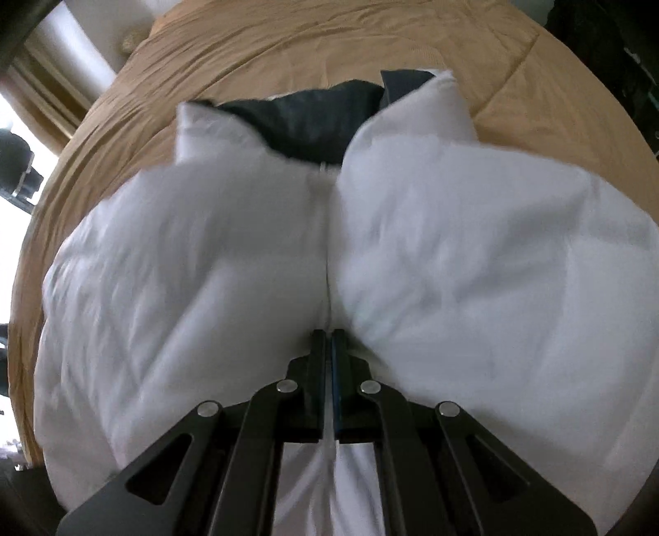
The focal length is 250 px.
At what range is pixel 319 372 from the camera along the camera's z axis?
3.45 inches

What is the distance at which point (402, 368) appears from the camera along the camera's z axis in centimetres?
9.9

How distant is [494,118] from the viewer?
168mm

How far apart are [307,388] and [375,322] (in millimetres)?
43

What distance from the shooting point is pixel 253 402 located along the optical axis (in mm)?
68

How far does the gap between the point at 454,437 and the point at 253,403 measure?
0.06 m

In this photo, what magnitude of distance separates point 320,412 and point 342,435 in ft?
0.04

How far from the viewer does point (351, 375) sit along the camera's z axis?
84mm

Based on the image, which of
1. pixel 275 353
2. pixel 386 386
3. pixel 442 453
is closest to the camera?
pixel 442 453

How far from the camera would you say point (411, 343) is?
99 millimetres

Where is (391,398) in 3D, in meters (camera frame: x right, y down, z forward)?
(0.020, 0.038, 0.069)

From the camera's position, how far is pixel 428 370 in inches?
3.67

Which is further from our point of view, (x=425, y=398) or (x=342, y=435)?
(x=425, y=398)

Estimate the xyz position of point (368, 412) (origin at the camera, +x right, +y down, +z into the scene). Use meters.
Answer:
(0.013, 0.043, 0.069)

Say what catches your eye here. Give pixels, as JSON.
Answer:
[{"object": "white puffer jacket", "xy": [474, 268]}, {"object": "tan bedspread", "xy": [330, 45]}]

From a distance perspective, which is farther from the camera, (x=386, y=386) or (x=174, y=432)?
(x=386, y=386)

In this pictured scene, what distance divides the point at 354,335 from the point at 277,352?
36 millimetres

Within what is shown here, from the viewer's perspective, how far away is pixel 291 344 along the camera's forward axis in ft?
0.37
